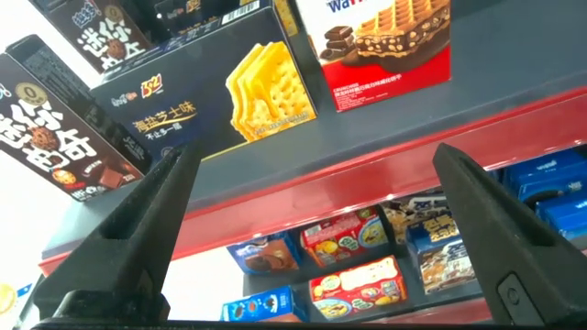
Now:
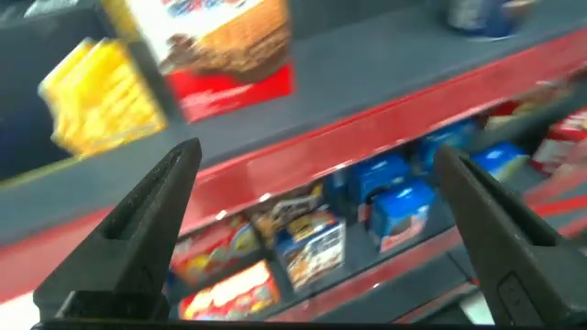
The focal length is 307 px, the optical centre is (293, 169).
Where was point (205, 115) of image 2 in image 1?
[354, 104]
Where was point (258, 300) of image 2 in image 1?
[384, 294]
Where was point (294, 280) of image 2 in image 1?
[426, 282]
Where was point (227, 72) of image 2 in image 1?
[381, 60]
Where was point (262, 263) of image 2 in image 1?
[390, 259]
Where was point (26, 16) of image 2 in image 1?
[223, 22]
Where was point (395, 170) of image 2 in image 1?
[571, 172]
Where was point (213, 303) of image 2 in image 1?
[341, 288]
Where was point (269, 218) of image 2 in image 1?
[401, 213]
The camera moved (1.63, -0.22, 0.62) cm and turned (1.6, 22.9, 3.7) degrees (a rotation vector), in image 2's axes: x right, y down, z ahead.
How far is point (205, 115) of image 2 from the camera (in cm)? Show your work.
In image 1: (354, 104)
Lens distortion: small
Corrected for the turn = (354, 104) rotated by (-1.6, -22.9, -3.7) degrees = (226, 113)
Disparity in x = 226 - 205 = 21 px
Pixels from centre = 226 - 293 = -67 px
Depth = (focal length · move right - pixels from centre · move ahead) / disparity = (307 · 1.63 - (-67) · 0.62) / 21 = (500.41 - (-41.54)) / 21 = 541.95 / 21 = 25.8 cm
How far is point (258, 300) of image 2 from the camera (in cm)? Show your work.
In image 1: (384, 294)
Lens distortion: small
Corrected for the turn = (384, 294) rotated by (-1.6, -22.9, -3.7) degrees = (267, 297)
Disparity in x = 267 - 258 = 9 px, too small to triangulate
Depth ≈ 51.3 cm
